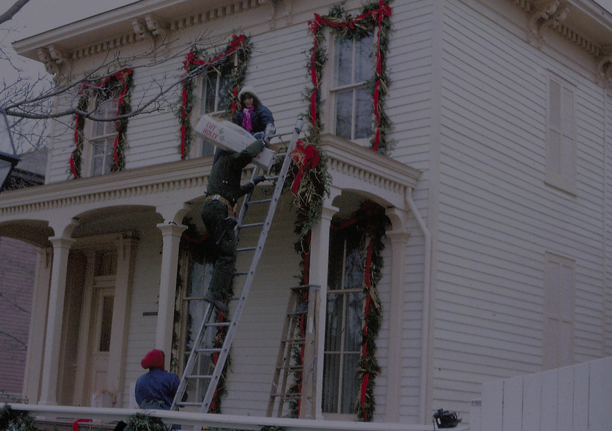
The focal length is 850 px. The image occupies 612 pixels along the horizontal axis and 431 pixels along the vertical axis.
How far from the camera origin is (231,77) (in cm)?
1322

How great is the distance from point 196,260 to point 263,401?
2.80 m

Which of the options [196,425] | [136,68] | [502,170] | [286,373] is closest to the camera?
[196,425]

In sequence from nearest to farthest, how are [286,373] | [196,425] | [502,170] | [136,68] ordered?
[196,425], [286,373], [502,170], [136,68]

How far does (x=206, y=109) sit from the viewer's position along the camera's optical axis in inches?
536

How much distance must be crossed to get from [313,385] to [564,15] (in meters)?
7.09

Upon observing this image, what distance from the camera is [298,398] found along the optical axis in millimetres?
9453

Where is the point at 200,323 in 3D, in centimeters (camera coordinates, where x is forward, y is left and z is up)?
(1306, 162, -165)

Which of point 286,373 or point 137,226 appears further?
point 137,226

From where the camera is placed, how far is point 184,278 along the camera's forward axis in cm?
1340

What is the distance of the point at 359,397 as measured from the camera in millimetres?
10621

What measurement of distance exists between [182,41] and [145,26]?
0.73 metres

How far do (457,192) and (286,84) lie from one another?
3.12 meters

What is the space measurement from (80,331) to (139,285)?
1.76 meters

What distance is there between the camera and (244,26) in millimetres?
13269

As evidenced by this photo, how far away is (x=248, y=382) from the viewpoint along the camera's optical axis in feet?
39.1

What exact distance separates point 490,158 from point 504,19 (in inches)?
84.7

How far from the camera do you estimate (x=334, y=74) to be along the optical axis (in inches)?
476

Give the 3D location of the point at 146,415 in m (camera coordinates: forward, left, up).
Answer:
(6.45, 1.20, -1.51)

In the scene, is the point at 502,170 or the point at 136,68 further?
the point at 136,68

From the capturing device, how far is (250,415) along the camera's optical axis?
11.8 meters

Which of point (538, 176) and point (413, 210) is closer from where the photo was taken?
point (413, 210)

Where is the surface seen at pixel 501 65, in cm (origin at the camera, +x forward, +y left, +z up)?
(1224, -282, 216)
